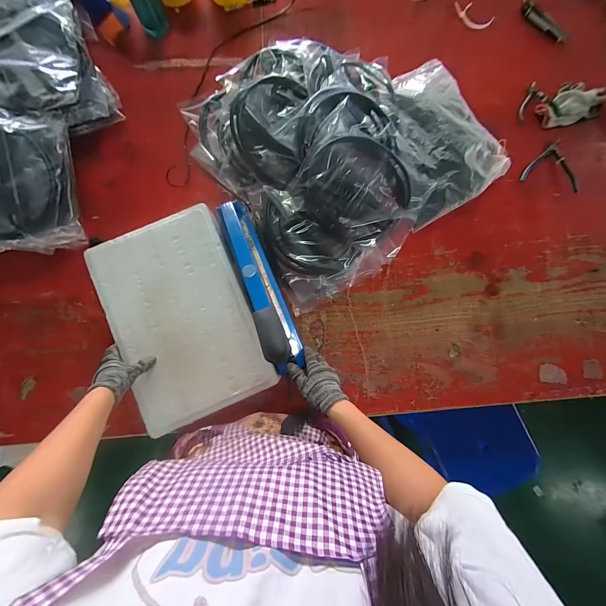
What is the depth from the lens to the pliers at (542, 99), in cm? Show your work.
Opposite edges: (517, 115), (550, 98)
Actual span parallel to the image plane ≈ 9.5 cm
Span in pixels = √((550 − 517)² + (115 − 98)²) = 37 px
Focal length ≈ 270 px
Depth = focal length × actual span / span in pixels = 270 × 9.5 / 37 = 69.3 cm
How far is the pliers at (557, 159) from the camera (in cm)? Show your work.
Opposite edges: (518, 180), (577, 181)
Actual span parallel to the image plane ≈ 14.9 cm
Span in pixels = √((577 − 518)² + (181 − 180)²) = 59 px
Depth = focal length × actual span / span in pixels = 270 × 14.9 / 59 = 68.2 cm
